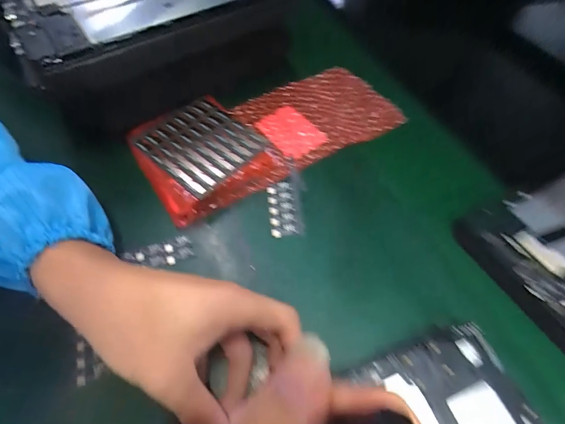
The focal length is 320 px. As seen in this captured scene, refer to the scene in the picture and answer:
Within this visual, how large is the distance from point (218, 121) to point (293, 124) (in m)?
0.086

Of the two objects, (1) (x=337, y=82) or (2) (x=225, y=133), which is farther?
(1) (x=337, y=82)

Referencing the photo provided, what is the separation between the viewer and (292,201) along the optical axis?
0.316 metres

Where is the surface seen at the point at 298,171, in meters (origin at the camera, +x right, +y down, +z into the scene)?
(0.017, -0.043, 0.337)

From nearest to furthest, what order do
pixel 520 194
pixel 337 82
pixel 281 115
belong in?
pixel 520 194 → pixel 281 115 → pixel 337 82

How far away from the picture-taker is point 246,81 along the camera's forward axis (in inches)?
20.01

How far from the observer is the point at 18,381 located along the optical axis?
9.33 inches

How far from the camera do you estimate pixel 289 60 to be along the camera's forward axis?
47.4 centimetres

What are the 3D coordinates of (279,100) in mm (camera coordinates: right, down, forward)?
(-4, -139, 399)

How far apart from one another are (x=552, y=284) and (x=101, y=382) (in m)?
0.356

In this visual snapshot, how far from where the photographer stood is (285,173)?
13.26 inches

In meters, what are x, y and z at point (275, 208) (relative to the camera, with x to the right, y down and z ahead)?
(-0.007, -0.004, 0.315)

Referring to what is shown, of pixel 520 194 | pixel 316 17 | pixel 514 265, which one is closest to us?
pixel 514 265

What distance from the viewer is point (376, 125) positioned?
1.269 feet

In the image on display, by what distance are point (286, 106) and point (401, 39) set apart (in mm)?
418

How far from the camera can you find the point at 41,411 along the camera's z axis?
22.7cm

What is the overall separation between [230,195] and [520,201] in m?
0.275

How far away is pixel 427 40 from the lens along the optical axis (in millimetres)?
682

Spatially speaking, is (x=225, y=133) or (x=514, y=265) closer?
(x=514, y=265)

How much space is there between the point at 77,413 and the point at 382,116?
40.8 cm

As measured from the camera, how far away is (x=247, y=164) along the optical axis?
0.319 meters

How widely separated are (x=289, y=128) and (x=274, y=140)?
0.026 metres
